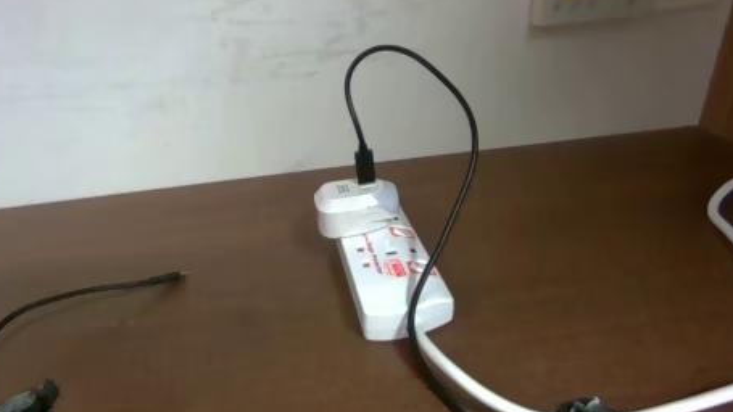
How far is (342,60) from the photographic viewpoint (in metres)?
0.586

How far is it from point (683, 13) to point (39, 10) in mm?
704

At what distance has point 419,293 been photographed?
1.193 ft

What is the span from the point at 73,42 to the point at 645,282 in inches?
22.35

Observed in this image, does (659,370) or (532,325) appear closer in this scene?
(659,370)

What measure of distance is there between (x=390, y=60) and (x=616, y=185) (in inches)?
10.72

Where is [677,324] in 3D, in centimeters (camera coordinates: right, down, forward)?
(21.0, 8.1, 37.4)

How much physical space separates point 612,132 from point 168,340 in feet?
1.967

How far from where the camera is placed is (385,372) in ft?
1.101

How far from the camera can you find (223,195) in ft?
1.888

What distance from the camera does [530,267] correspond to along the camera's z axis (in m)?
0.440

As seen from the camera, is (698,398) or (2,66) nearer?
(698,398)

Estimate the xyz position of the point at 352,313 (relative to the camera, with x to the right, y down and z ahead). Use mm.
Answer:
(-12, 80, 390)

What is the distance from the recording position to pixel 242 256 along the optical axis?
18.23 inches

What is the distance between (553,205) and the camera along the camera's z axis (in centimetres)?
53.4

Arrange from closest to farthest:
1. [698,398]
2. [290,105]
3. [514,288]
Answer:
1. [698,398]
2. [514,288]
3. [290,105]

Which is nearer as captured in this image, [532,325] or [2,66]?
[532,325]

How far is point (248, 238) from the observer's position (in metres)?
0.490

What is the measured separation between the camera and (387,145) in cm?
64.4

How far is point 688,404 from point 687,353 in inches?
2.21

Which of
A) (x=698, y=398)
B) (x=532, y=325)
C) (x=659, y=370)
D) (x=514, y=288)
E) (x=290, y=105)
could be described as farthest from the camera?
(x=290, y=105)

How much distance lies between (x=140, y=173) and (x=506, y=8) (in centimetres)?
45.1

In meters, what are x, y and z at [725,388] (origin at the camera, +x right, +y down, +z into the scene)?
(0.198, 0.102, 0.307)
